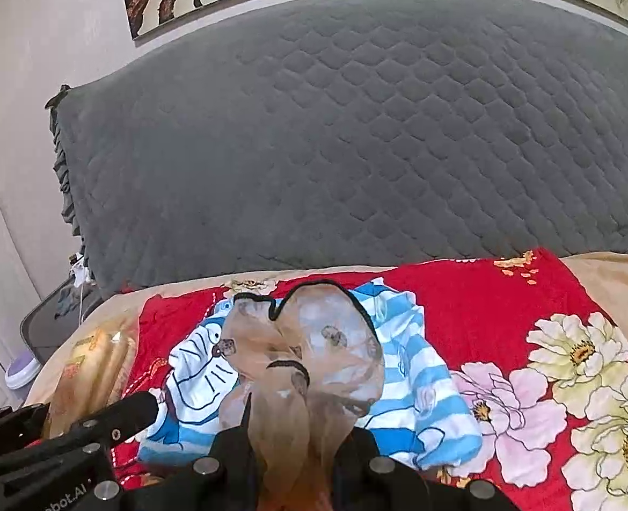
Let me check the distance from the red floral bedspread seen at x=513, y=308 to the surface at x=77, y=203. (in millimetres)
991
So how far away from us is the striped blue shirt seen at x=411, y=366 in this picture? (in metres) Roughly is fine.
0.32
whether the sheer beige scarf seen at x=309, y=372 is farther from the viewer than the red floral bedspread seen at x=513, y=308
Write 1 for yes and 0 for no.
0
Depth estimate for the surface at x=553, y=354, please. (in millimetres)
298
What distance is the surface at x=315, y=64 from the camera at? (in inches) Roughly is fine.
22
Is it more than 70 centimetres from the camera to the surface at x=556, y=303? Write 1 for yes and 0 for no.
0
